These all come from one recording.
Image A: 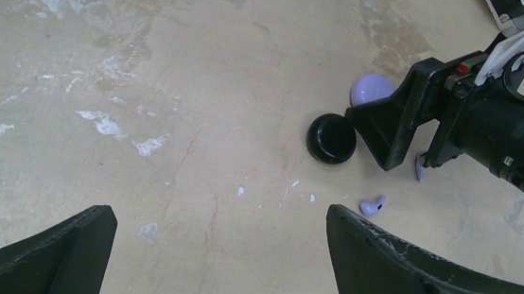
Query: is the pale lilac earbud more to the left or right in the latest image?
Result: right
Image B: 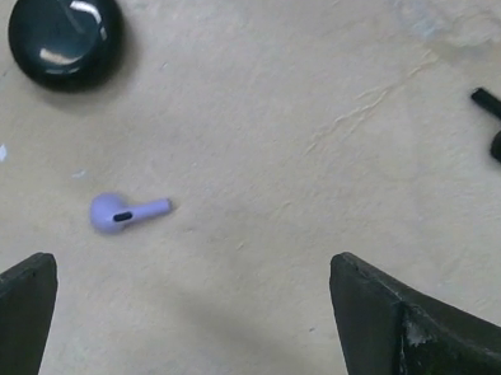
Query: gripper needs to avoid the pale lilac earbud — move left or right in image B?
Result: right
